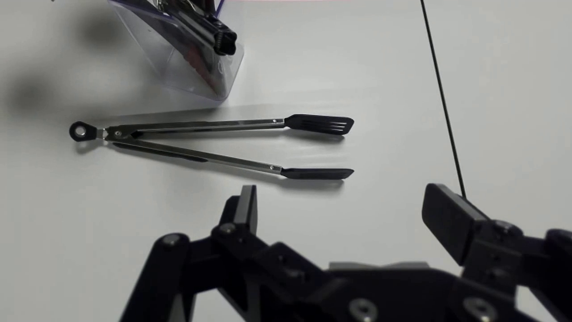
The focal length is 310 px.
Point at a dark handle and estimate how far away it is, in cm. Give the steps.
Pixel: (295, 173)
Edge pixels: (280, 173), (351, 174)
Span in the image = √((351 − 280)² + (174 − 173)²) = 71 px
True span ≈ 9.0 cm
Depth = focal length × true span / span in the image = 310 × 9.0 / 71 = 39.3 cm
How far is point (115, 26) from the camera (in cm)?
43.7
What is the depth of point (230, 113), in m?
0.418
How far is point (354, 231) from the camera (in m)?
0.391
